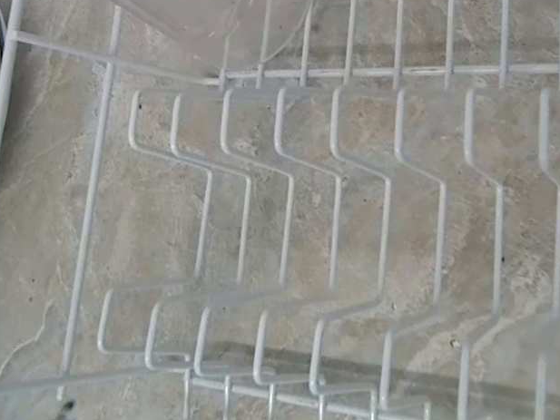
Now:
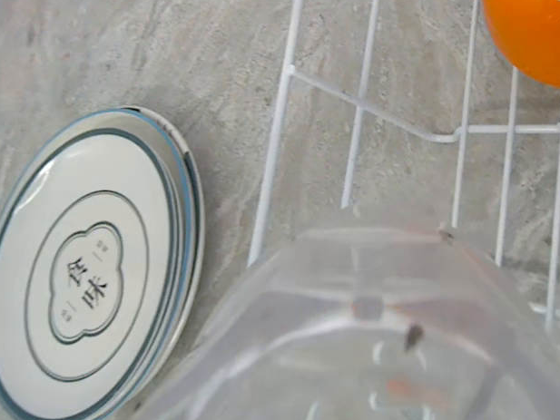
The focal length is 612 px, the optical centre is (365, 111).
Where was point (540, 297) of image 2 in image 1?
[300, 66]
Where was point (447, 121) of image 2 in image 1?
out of view
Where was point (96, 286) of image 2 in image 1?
out of view
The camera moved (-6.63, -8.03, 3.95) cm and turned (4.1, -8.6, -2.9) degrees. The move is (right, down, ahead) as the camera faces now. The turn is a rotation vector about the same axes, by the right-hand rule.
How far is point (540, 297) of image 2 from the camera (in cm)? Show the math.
In image 1: (300, 66)
Lens distortion: small, but non-square pixels can throw off triangulation
Depth ≈ 29.9 cm
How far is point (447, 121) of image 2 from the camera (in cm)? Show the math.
In image 1: out of view, so can't triangulate
Depth ≈ 35.1 cm
